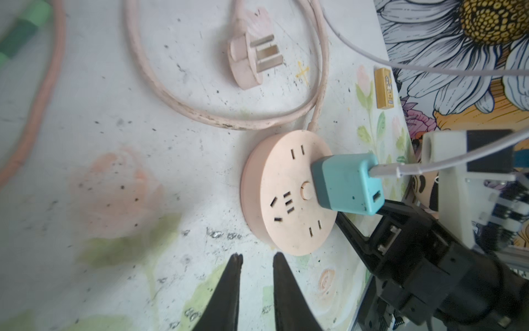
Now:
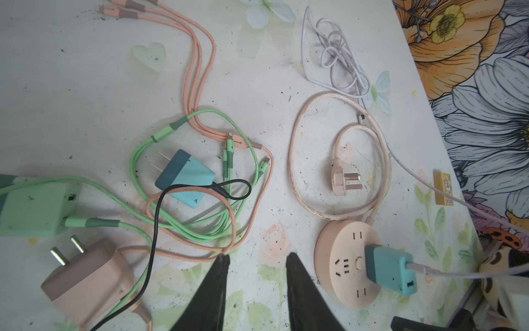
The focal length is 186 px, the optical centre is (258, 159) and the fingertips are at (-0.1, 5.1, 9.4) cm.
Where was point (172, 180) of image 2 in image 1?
out of view
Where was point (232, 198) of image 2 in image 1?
out of view
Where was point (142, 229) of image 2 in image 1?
out of view
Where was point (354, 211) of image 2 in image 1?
[283, 115]
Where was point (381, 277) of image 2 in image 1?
[337, 201]
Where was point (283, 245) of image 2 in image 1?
[141, 190]
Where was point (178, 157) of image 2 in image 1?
out of view
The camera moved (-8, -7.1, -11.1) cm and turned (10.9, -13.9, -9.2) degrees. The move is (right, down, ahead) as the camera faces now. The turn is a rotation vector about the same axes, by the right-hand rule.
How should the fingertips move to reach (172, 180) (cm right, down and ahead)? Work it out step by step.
Match in image 1: out of view, so can't triangulate
Depth ≈ 17.9 cm
Right of the camera = (x − centre x) × depth ÷ focal length = (172 − 258) × 17.9 ÷ 186 = -8.3 cm
Down from the camera = (y − centre y) × depth ÷ focal length = (180 − 159) × 17.9 ÷ 186 = 2.0 cm
From the fingertips = (right, down, depth) − fingertips = (-8.3, 2.0, 17.9) − (-0.1, 5.1, 9.4) = (-8.2, -3.1, 8.5) cm
Would closing now pinch that exact spot? no
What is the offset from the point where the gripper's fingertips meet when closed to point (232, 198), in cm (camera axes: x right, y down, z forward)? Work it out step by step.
Match in image 1: out of view, so can't triangulate
Depth ≈ 21.2 cm
Right of the camera ≈ -2.9 cm
Down from the camera ≈ 4.2 cm
From the fingertips = (right, down, depth) − fingertips = (-2.9, 4.2, 21.2) − (-0.1, 5.1, 9.4) = (-2.8, -0.9, 11.8) cm
Would closing now pinch that exact spot? no
